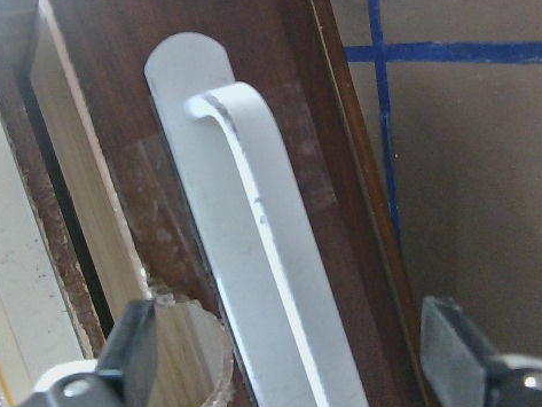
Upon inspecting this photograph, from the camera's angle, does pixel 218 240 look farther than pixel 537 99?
No

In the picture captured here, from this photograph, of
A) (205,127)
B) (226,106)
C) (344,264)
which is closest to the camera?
(226,106)

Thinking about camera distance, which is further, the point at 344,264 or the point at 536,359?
the point at 536,359

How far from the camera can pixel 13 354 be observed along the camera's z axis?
0.868 feet

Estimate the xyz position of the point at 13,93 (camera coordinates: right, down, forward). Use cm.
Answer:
(-12.8, -5.5, 25.9)

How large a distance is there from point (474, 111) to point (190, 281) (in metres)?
0.176

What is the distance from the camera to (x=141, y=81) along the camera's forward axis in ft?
0.555

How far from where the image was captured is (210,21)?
0.179m

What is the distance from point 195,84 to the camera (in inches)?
6.79

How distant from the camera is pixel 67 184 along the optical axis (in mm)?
269

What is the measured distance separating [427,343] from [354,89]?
0.224 metres

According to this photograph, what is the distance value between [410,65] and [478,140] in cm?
5.6

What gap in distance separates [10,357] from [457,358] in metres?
0.223

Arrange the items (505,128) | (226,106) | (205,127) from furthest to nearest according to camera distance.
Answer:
1. (505,128)
2. (205,127)
3. (226,106)

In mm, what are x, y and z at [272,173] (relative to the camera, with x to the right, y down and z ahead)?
(0, -8, 152)

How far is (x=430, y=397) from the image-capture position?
36.8cm

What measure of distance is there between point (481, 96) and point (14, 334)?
25.9 cm

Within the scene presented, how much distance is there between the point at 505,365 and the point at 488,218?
7.54 inches

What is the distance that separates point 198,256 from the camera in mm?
177

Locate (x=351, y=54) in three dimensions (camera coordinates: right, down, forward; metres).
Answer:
(0.050, -0.094, 0.335)

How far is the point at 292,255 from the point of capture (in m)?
0.154

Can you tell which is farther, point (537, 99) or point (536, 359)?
point (536, 359)

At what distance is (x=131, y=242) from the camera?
167 millimetres
